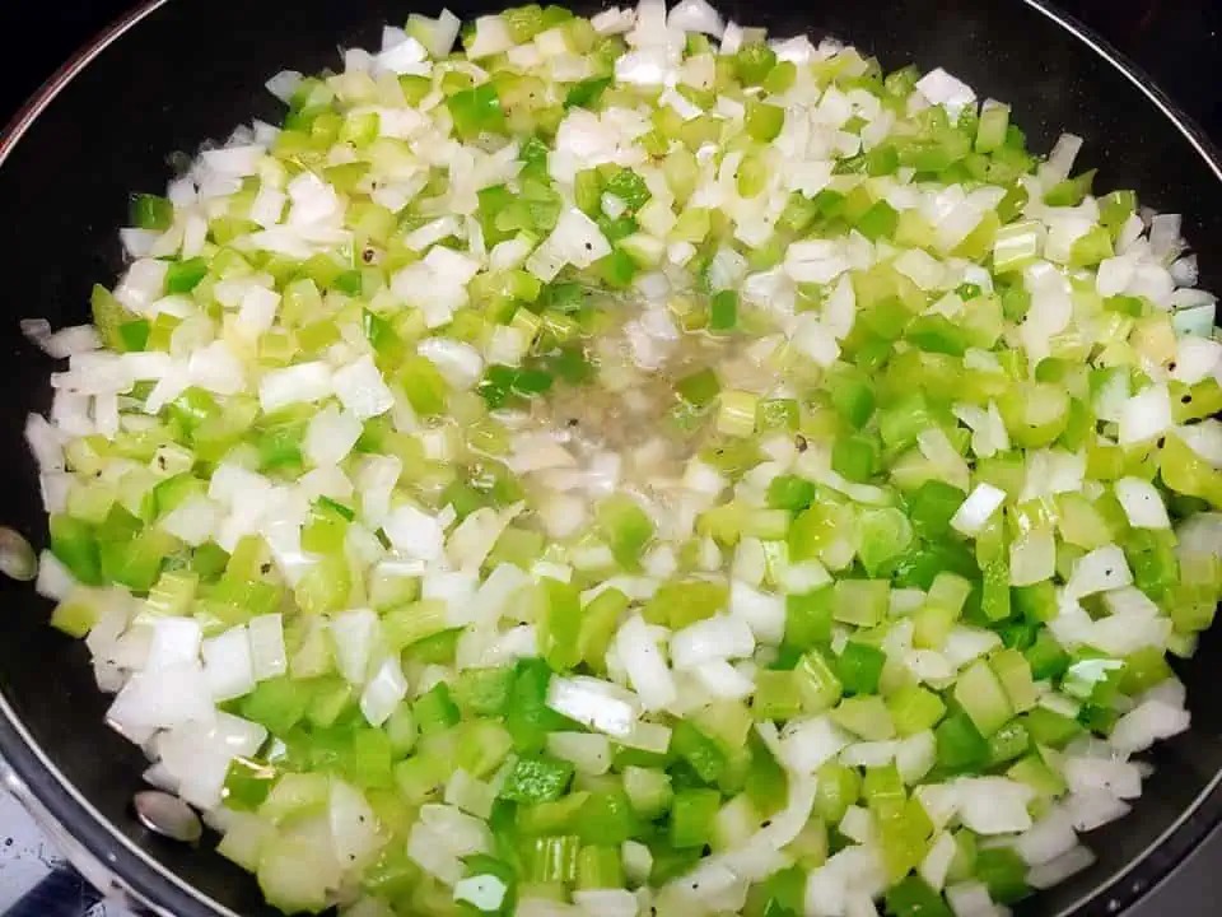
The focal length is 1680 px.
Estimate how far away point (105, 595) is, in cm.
32.3
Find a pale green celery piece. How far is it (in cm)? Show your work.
Position in the image: (983, 698)
Opposite edges: (970, 665), (996, 731)
Apparent span = sqrt((996 - 970)^2 + (731 - 665)^2) = 71 px
Actual span ≈ 1.3 cm
Distance = focal length * actual span / apparent span = 1680 * 1.3 / 71 = 30.8 cm
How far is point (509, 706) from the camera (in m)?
0.303
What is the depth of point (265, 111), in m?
0.395
